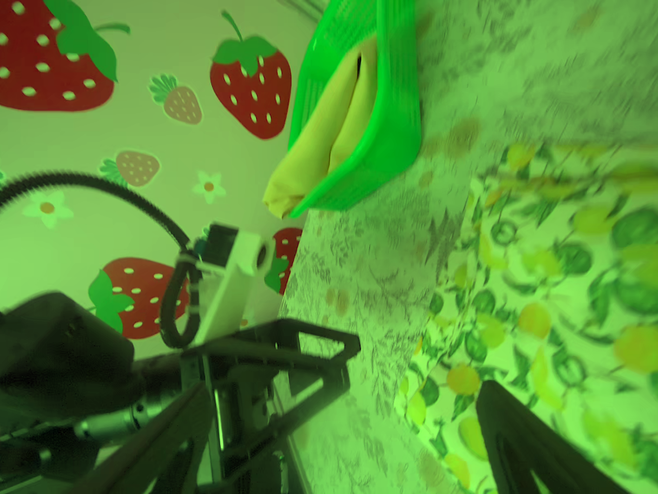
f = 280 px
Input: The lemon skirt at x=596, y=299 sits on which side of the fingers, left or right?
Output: Right.
